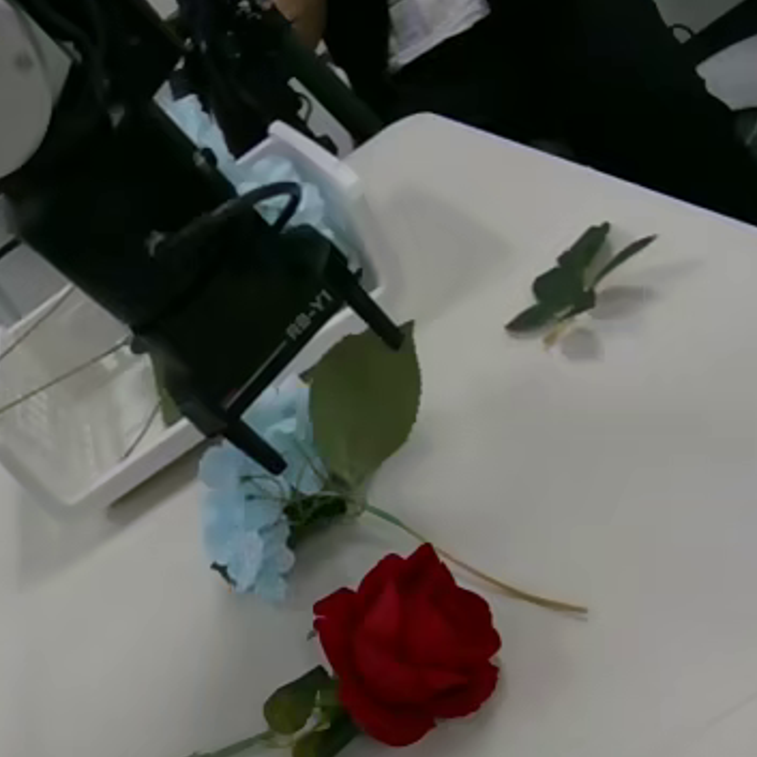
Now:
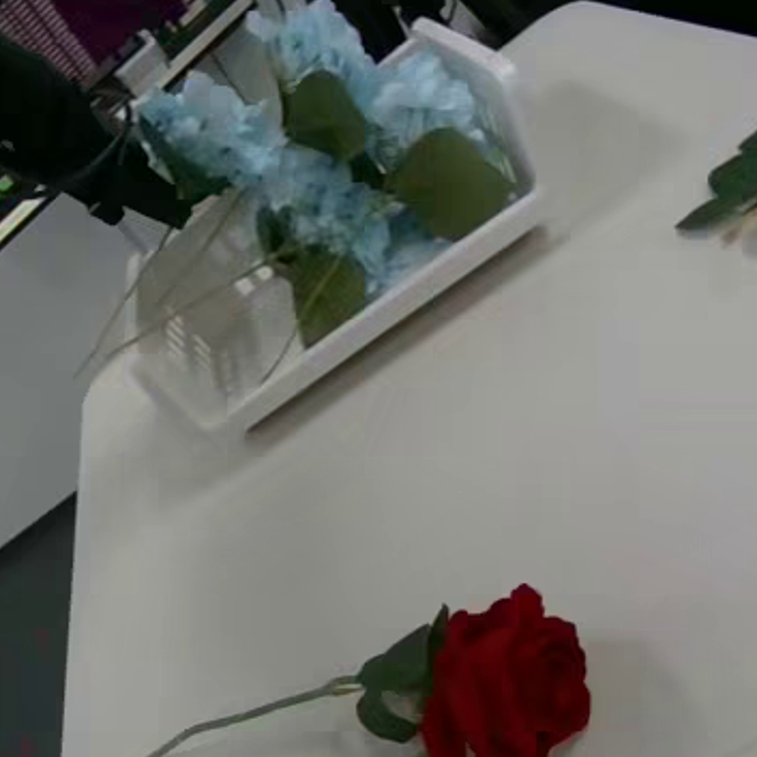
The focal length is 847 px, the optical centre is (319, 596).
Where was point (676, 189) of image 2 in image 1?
[507, 292]
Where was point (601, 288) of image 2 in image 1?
[442, 379]
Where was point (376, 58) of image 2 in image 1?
[236, 156]
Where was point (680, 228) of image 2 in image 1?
[509, 328]
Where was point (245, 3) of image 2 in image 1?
hidden
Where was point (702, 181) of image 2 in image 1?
[527, 287]
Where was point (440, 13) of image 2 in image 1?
[298, 115]
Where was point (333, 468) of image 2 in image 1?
[194, 543]
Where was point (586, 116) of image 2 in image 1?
[429, 220]
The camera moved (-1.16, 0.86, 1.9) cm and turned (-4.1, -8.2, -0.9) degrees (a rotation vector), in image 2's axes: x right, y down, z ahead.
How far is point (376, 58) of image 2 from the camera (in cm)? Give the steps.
Match in image 1: (236, 156)
Lens distortion: too large to triangulate
Estimated depth ≈ 101.1 cm
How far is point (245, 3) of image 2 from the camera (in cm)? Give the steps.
Match in image 1: hidden, so can't triangulate
Estimated depth ≈ 192.5 cm
